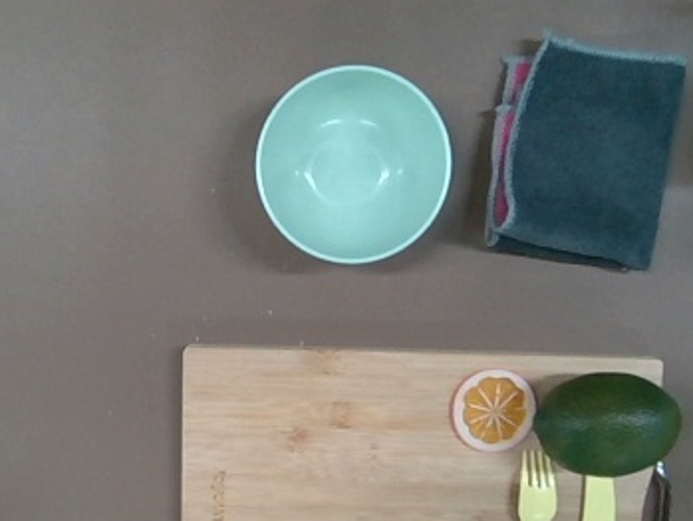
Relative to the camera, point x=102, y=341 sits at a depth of 52.6 centimetres.
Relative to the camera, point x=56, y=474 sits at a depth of 52.7 centimetres.
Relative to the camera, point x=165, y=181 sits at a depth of 52.5 centimetres.
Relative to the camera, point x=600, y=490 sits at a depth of 54.6 centimetres.
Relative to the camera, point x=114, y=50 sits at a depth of 51.8 centimetres.
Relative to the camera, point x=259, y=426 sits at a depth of 52.5 centimetres.
